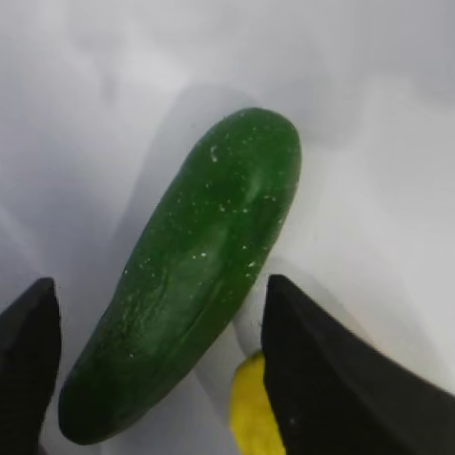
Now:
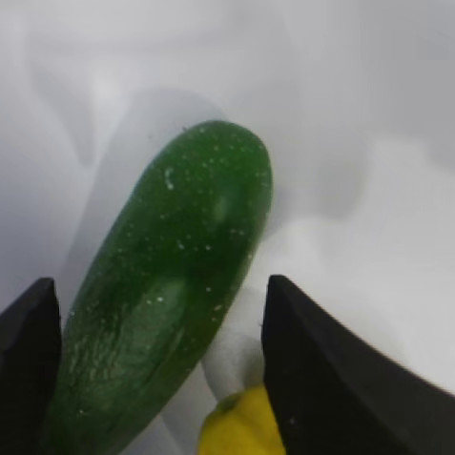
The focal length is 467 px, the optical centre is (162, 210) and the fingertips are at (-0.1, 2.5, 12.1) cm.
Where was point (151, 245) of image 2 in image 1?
[197, 209]
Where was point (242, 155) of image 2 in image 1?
[276, 134]
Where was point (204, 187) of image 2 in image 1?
[243, 160]
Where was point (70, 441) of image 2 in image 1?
[121, 381]
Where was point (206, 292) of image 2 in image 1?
[242, 250]
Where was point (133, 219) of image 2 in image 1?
[182, 188]
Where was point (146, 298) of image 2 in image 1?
[191, 253]
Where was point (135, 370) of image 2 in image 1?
[180, 317]
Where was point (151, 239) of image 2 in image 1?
[197, 204]
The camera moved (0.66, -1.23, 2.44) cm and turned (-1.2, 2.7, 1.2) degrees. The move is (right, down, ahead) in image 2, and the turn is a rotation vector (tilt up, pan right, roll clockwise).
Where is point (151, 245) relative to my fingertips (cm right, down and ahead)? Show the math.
Same point in image 1: (197, 209)
Lens distortion: small
Corrected for the turn = (197, 209) rotated by (1.2, -2.7, -1.2) degrees = (175, 199)
Disparity in y = 199 - 245 = -46 px
Pixels from centre = 199 - 210 = -11 px
Depth = (focal length * move down - pixels from centre * move ahead) / disparity = (467 * (-1.23) - (-11) * 2.44) / (-46) = (-574.41 - (-26.84)) / (-46) = -547.57 / (-46) = 11.9 cm
Right of the camera = (x - centre x) * depth / focal length = (151 - 162) * 11.9 / 467 = -0.3 cm
Down from the camera = (y - centre y) * depth / focal length = (245 - 210) * 11.9 / 467 = 0.9 cm
Offset = (right, down, depth) - fingertips = (-0.3, 0.9, 11.9) - (-0.1, 2.5, 12.1) = (-0.2, -1.6, -0.2) cm
Between the fingers? maybe
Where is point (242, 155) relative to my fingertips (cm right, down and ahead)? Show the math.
Same point in image 1: (276, 134)
Lens distortion: small
Corrected for the turn = (276, 134) rotated by (1.2, -2.7, -1.2) degrees = (252, 123)
Disparity in y = 123 - 155 = -32 px
Pixels from centre = 123 - 210 = -87 px
Depth = (focal length * move down - pixels from centre * move ahead) / disparity = (467 * (-1.23) - (-87) * 2.44) / (-32) = (-574.41 - (-212.28)) / (-32) = -362.13 / (-32) = 11.3 cm
Right of the camera = (x - centre x) * depth / focal length = (242 - 162) * 11.3 / 467 = 1.9 cm
Down from the camera = (y - centre y) * depth / focal length = (155 - 210) * 11.3 / 467 = -1.3 cm
Offset = (right, down, depth) - fingertips = (1.9, -1.3, 11.3) - (-0.1, 2.5, 12.1) = (2.0, -3.8, -0.8) cm
Between the fingers? no
